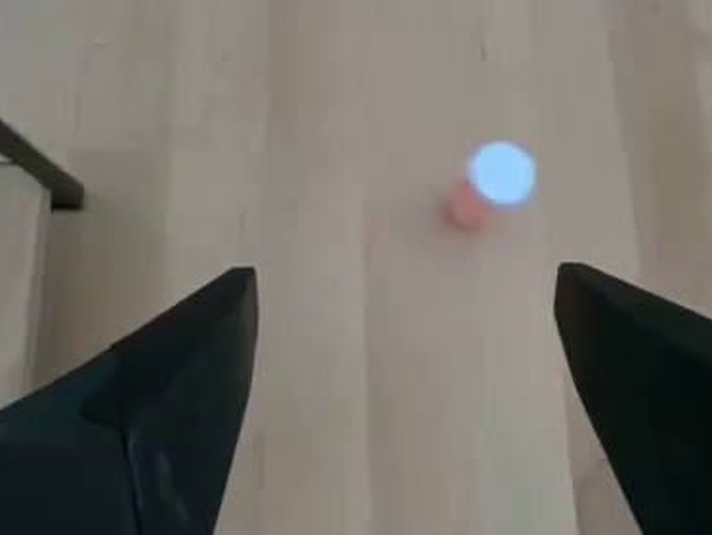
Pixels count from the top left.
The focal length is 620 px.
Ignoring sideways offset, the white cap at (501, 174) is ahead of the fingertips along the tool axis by 5.7 in.
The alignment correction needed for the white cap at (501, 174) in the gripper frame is 1.8 in right and 1.1 in down.
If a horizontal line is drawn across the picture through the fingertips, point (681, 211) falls above it.
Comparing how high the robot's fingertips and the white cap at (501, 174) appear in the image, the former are lower.
